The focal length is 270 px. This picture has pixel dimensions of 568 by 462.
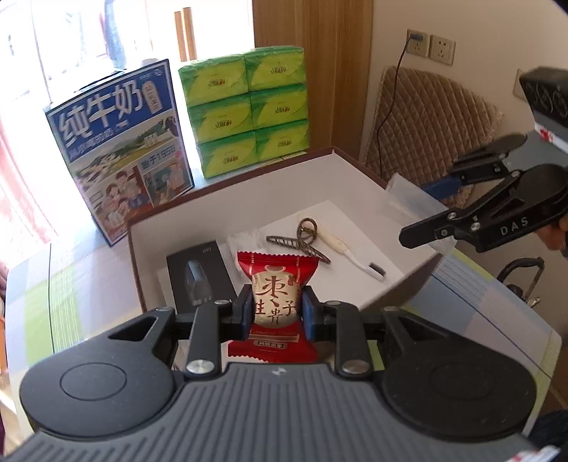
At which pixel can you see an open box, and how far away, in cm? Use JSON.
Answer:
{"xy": [231, 185], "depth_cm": 37.6}

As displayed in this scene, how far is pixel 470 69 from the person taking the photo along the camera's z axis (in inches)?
21.18

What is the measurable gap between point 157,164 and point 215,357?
1.535 ft

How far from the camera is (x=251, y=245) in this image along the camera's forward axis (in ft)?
1.341

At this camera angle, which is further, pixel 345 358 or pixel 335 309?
pixel 335 309

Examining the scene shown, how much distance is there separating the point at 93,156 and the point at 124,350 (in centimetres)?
40.2

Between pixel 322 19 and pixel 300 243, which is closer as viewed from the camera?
pixel 300 243

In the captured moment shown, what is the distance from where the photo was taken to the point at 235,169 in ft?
1.930

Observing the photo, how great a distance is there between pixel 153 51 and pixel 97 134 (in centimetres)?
163.3

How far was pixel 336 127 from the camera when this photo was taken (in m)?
0.893

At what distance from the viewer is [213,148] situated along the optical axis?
535 mm

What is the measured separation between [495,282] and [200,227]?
0.517 m

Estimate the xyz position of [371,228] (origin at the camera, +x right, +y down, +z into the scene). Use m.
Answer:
(0.153, 0.002, 0.422)

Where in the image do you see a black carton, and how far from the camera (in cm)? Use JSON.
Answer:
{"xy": [199, 277], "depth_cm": 33.9}

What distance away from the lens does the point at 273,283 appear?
14.1 centimetres

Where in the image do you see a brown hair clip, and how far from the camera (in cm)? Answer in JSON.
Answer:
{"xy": [298, 245], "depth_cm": 42.0}

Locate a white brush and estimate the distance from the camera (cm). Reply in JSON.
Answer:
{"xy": [334, 241], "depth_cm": 42.2}

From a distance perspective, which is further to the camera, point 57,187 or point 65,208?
point 65,208

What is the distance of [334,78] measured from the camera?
747mm

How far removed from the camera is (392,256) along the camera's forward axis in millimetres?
396

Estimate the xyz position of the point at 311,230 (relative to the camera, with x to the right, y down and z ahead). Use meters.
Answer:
(0.052, 0.005, 0.430)
